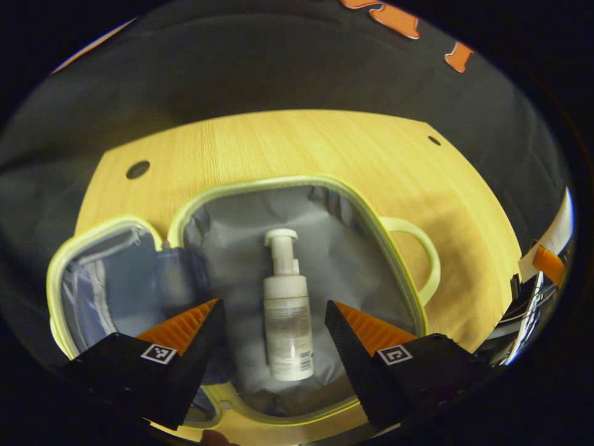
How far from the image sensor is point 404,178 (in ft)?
1.192

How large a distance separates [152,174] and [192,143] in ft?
0.373

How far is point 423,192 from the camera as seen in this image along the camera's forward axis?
14.14 inches

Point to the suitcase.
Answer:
(202, 214)

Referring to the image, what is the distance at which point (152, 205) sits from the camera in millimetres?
257

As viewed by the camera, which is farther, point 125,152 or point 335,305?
point 125,152

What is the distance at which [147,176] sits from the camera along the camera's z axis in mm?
282

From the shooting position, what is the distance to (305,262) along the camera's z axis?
237 mm

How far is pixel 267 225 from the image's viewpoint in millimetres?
254

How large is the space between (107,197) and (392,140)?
2.214ft

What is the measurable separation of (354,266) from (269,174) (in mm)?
211

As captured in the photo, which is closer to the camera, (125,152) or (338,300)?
(338,300)

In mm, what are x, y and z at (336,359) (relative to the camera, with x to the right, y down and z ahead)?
(51, 174, 172)

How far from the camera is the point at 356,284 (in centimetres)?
21.8

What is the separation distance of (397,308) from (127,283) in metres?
0.310

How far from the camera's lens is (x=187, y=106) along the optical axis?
30.2 cm

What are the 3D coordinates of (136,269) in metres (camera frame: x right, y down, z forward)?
(-0.182, 0.060, 0.166)

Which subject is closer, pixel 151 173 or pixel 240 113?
pixel 151 173
